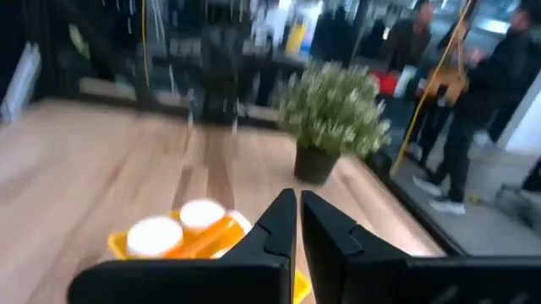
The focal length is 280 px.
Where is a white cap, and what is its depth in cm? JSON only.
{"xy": [155, 235], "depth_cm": 23.7}
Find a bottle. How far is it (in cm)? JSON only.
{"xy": [215, 241], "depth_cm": 23.1}
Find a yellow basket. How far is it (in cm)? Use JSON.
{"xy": [117, 239], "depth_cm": 24.1}
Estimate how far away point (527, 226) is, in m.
2.427
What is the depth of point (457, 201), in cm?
256.9
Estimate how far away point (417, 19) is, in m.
2.503
